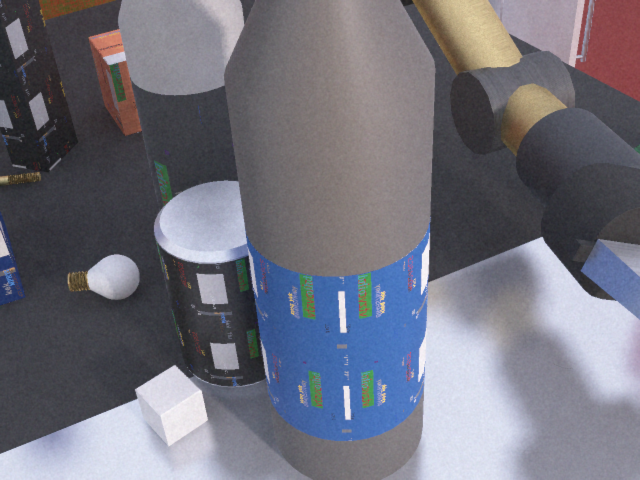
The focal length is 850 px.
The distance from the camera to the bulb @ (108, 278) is 57.5 centimetres.
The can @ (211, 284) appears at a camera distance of 46.7 centimetres.
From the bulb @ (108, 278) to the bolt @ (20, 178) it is 18.6 centimetres.
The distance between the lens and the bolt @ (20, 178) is 70.6 centimetres.
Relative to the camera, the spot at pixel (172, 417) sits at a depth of 48.3 centimetres.
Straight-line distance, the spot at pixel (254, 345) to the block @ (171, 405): 5.9 centimetres.
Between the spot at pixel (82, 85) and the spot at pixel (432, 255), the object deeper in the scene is the spot at pixel (82, 85).
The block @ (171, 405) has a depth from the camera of 48.2 centimetres.
